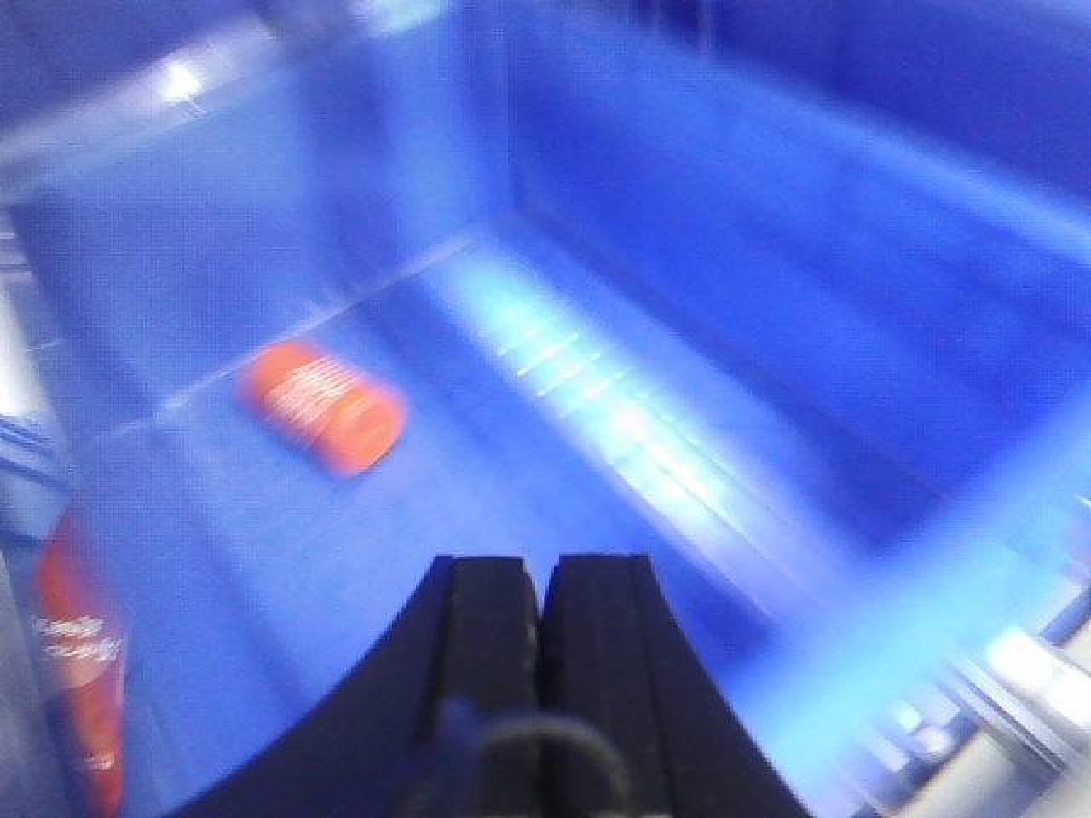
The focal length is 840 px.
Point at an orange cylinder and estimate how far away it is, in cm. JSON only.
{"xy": [321, 408], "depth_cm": 46.9}
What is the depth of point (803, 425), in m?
0.44
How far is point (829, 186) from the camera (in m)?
0.36
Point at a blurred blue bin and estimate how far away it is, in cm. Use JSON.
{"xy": [767, 256], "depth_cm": 42.5}
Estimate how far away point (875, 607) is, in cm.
24.0
